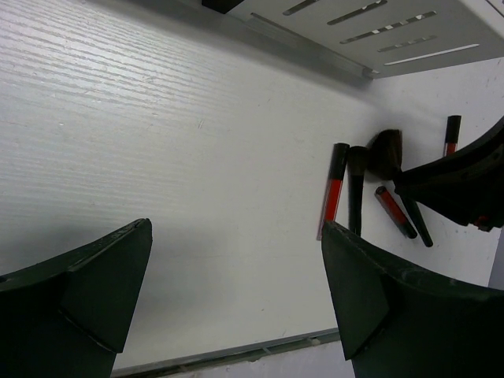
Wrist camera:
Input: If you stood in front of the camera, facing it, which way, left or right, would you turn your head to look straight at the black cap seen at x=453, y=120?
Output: left
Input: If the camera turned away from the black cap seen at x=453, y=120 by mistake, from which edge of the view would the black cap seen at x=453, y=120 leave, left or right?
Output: right
